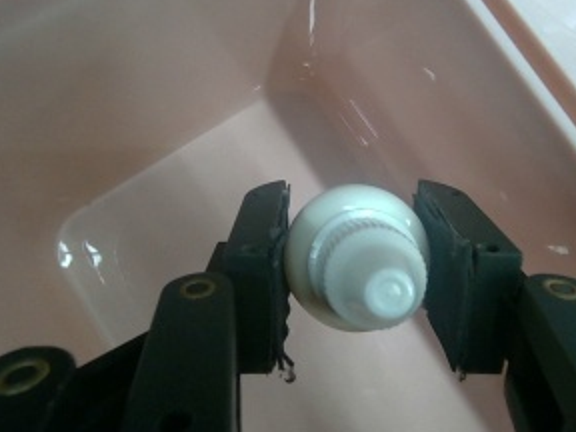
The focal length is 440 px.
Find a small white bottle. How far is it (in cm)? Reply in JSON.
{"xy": [355, 255], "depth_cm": 7.4}
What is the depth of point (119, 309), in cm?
19.7
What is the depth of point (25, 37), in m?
0.10
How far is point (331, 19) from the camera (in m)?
0.16
